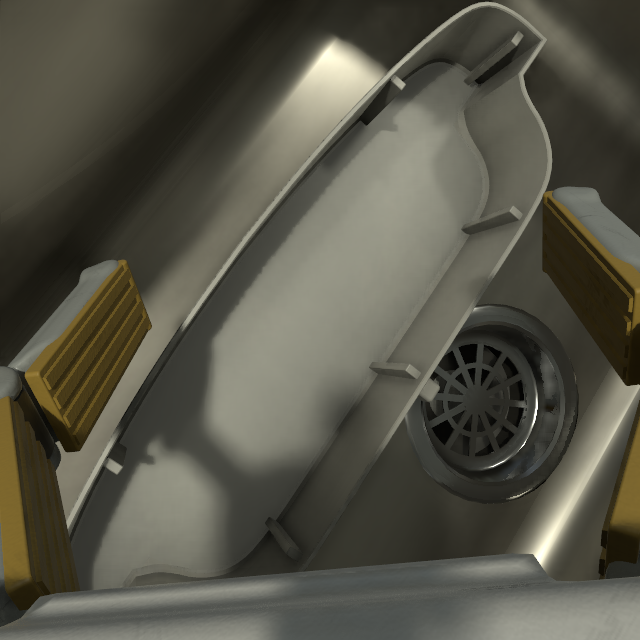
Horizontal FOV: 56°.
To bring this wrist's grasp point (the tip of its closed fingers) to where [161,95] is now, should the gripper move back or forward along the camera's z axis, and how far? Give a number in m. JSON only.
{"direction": "forward", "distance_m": 0.060}

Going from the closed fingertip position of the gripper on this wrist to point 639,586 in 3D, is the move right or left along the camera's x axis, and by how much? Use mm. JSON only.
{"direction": "right", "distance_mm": 22}

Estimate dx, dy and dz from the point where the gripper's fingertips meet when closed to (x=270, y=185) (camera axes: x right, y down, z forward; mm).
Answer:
(-29, -57, 139)

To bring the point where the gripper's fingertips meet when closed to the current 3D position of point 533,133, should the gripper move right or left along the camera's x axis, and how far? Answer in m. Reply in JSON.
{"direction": "right", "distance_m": 0.103}

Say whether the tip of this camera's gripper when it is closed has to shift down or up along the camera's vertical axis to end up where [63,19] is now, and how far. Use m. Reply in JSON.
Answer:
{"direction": "up", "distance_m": 0.056}

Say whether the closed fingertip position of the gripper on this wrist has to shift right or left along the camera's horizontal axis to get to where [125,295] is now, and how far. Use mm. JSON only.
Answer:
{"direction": "left", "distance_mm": 61}

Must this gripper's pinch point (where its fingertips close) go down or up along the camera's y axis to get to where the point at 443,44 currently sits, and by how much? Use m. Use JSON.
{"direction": "up", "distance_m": 0.133}

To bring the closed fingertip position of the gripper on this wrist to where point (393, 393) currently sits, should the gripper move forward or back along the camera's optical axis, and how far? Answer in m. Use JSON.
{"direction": "forward", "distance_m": 0.113}

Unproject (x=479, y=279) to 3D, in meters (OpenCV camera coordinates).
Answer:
(0.077, -0.019, 0.288)

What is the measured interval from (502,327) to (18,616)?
30.9 cm

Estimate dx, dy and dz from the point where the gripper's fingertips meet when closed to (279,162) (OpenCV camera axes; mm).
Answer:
(-25, -69, 140)

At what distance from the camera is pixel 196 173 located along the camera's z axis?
0.298 meters

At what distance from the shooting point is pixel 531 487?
345 millimetres

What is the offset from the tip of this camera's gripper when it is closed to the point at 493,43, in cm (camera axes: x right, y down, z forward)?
(8.7, -13.2, 14.2)

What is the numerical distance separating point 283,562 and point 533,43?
0.278m

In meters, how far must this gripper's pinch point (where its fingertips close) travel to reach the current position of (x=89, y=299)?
0.067

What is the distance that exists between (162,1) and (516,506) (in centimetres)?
30.5

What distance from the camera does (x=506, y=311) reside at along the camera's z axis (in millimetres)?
346

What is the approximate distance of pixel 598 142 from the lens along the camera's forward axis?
0.370 metres

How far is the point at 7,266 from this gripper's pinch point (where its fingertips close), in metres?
0.118
